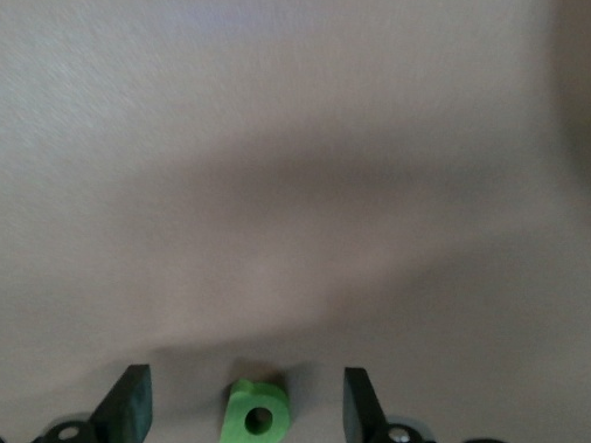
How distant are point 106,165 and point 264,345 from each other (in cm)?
8.7

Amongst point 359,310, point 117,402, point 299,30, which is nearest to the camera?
point 117,402

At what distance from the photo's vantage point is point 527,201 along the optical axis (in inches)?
6.62

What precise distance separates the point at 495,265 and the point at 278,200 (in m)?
0.086

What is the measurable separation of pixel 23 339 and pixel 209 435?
7.9cm

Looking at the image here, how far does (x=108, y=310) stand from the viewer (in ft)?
0.533

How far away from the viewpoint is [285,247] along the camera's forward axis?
16.4cm

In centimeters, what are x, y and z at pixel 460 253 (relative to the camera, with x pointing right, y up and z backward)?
(6.1, -1.2, -17.0)

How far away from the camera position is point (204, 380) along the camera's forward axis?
0.563 feet

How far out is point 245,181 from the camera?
0.517 ft

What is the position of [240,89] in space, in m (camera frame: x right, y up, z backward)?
(-0.019, 0.044, -0.151)

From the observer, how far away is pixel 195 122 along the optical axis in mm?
152

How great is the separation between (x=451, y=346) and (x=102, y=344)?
133 millimetres

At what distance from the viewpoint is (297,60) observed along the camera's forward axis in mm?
151

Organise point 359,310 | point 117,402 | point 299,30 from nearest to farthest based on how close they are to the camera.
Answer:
point 117,402
point 299,30
point 359,310

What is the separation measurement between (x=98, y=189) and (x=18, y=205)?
2.8cm

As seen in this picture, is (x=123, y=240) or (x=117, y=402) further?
(x=123, y=240)

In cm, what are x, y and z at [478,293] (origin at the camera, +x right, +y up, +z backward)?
(7.0, -2.8, -17.4)

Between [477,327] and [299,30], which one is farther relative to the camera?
[477,327]

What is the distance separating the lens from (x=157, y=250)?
0.160 m

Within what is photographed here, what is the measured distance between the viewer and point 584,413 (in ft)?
0.621

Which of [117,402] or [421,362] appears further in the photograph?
[421,362]

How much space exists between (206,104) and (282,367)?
0.101 m
